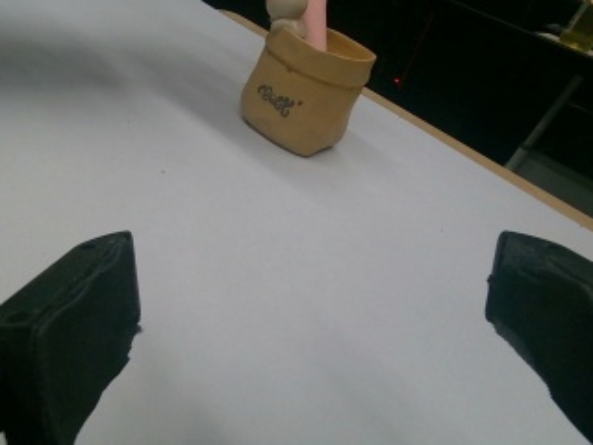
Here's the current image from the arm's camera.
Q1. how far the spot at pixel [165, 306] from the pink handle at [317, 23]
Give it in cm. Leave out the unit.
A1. 21.9

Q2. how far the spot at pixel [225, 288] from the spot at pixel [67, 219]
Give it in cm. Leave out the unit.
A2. 8.1

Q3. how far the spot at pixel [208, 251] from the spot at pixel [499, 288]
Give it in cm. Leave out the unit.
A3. 13.8

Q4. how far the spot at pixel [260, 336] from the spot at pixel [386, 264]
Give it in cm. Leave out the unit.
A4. 9.6

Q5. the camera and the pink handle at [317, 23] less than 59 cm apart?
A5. Yes.

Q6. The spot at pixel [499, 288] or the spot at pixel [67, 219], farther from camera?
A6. spot at pixel [67, 219]

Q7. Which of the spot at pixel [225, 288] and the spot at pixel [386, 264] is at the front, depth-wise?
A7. spot at pixel [225, 288]

